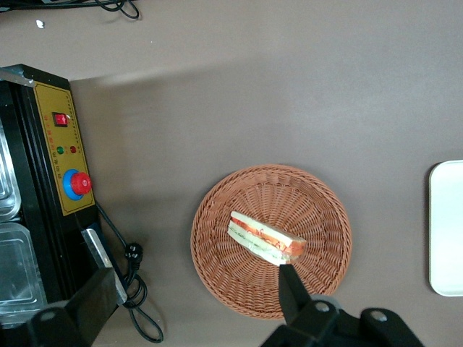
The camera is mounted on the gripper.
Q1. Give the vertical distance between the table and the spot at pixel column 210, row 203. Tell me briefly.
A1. It's 50mm up.

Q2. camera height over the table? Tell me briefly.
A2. It's 550mm up.

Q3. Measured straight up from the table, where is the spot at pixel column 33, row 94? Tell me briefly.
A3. Its height is 117mm.

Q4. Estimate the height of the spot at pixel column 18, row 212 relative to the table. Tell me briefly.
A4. Its height is 137mm.

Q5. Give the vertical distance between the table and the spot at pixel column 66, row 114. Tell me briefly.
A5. It's 44mm up.

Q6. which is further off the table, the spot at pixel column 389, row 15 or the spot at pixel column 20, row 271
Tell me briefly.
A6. It's the spot at pixel column 20, row 271.

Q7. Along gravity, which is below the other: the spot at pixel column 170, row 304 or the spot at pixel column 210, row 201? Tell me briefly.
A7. It's the spot at pixel column 170, row 304.

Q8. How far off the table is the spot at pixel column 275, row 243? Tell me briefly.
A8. Its height is 89mm.

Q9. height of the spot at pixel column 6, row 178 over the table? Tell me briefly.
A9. Its height is 140mm.

